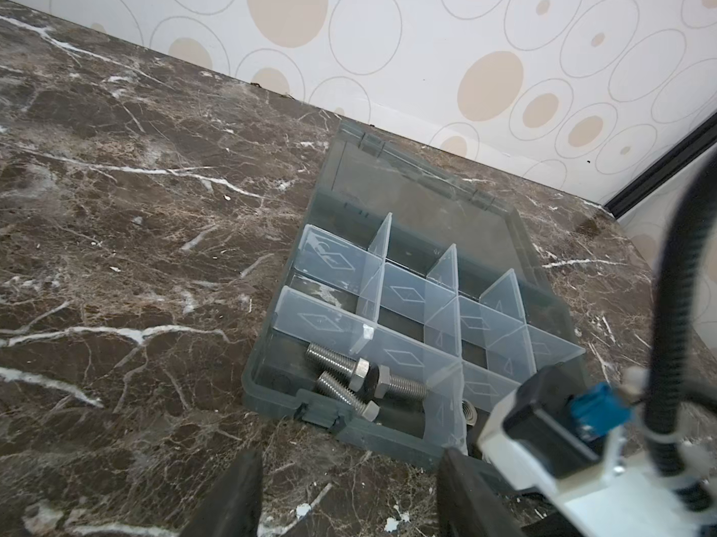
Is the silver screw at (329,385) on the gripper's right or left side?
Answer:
left
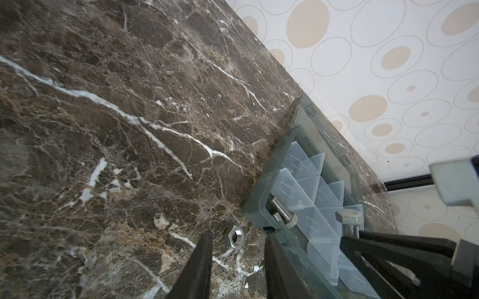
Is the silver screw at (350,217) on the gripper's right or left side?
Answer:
right
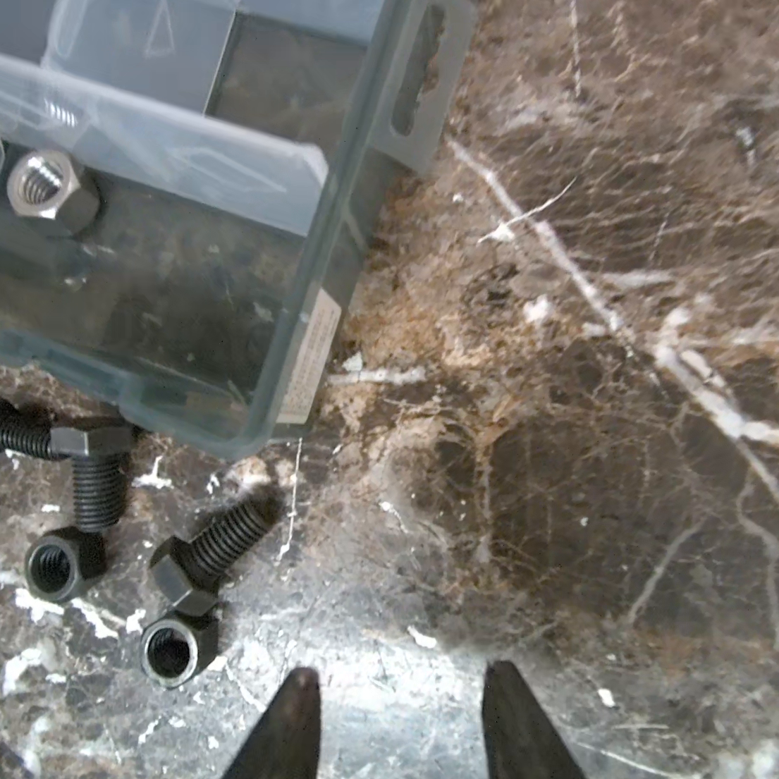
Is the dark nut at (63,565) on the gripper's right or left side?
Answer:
left
